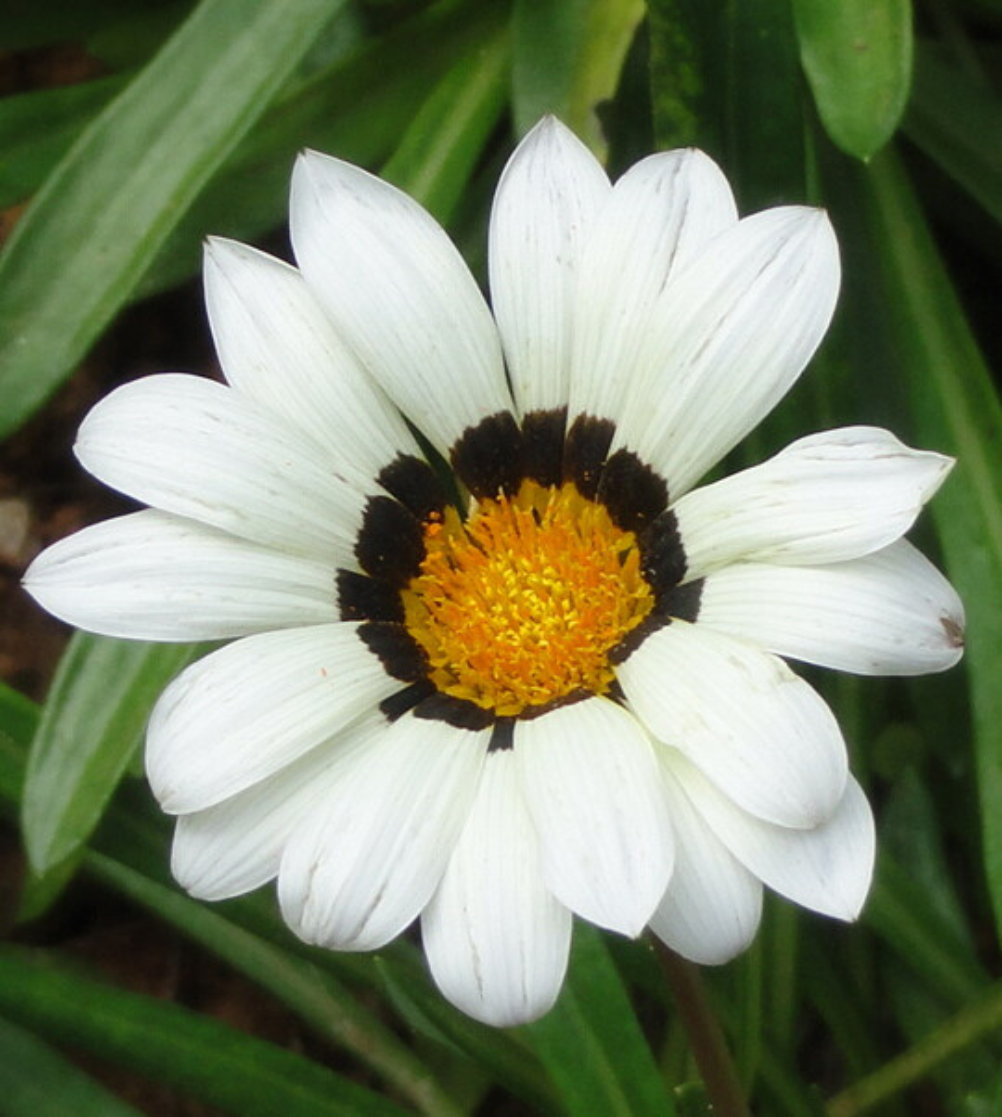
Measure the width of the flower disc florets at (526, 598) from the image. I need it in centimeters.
2.0 cm.

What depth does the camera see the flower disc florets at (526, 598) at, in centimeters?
19.8 cm.

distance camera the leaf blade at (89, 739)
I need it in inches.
8.3 in.

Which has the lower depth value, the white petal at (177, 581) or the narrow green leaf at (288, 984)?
The white petal.

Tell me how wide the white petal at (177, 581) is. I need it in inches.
0.3 in.

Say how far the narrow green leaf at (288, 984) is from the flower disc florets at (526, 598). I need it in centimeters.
5.6 cm.

